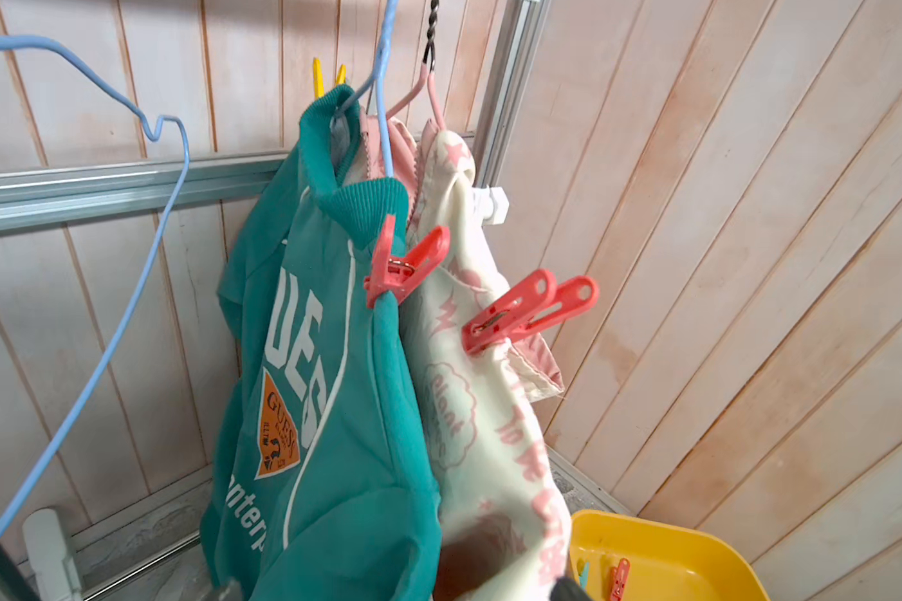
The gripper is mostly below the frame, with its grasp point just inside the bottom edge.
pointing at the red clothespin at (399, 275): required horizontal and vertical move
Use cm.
0 right, then 3 up

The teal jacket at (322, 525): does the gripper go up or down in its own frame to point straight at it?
down

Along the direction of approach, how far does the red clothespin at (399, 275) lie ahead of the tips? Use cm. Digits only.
11

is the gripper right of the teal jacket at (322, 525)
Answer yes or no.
yes

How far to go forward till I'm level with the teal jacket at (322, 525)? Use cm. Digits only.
8

